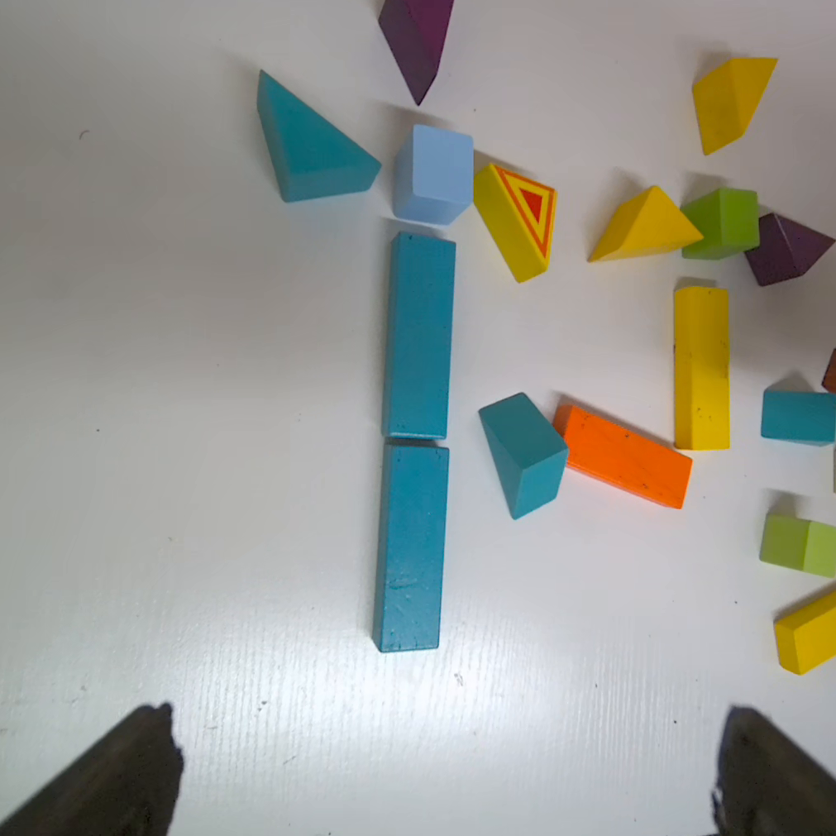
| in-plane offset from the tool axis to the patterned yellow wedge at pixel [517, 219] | Right 3.4 cm, then up 4.9 cm |
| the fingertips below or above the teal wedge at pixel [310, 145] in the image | Below |
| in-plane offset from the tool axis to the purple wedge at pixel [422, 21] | Left 1.1 cm, then up 12.6 cm |
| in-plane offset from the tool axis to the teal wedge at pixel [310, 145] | Left 5.6 cm, then up 8.1 cm |
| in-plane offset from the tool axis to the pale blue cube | Left 0.6 cm, then up 6.9 cm |
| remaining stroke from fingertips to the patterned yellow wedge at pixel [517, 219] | 21.7 cm |
